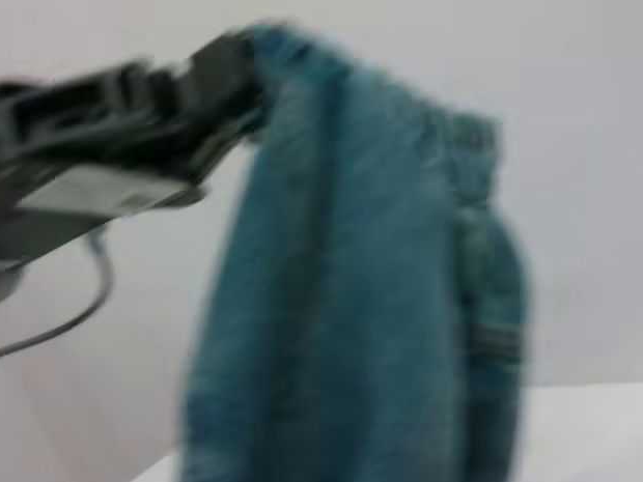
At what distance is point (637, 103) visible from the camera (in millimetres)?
345

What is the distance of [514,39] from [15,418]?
3.358 feet

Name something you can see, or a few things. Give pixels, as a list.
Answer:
- shorts (352, 304)

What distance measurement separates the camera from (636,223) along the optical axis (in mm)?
375

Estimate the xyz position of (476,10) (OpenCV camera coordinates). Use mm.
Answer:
(93, -138, 378)

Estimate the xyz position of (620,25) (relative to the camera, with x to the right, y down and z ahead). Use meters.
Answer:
(0.158, -0.114, 0.334)

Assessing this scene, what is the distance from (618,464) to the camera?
0.364m

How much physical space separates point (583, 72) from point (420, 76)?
0.343 feet

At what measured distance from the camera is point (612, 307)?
1.347 feet

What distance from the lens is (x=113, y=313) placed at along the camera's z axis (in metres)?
0.858

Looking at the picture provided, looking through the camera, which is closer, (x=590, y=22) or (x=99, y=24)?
(x=590, y=22)

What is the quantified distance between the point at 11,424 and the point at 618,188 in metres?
1.032

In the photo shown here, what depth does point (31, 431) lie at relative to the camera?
1081mm

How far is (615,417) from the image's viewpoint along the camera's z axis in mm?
408

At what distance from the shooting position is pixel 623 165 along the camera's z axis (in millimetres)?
364

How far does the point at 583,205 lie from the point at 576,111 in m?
0.060

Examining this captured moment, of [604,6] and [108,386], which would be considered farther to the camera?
[108,386]

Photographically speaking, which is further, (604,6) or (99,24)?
(99,24)
